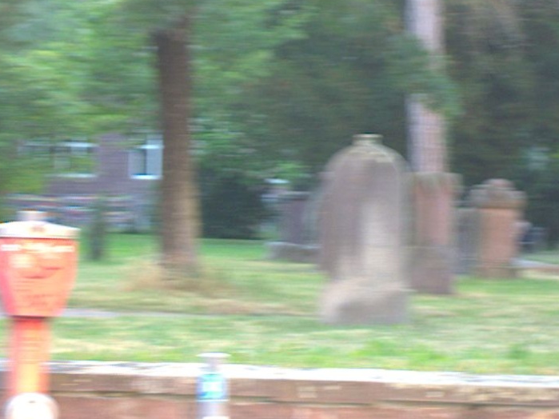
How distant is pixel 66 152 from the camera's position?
191 ft

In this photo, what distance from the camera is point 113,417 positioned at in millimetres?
12268

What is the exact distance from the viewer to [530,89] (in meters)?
50.6

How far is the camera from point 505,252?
40.7 metres

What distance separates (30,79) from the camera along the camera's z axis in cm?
5953
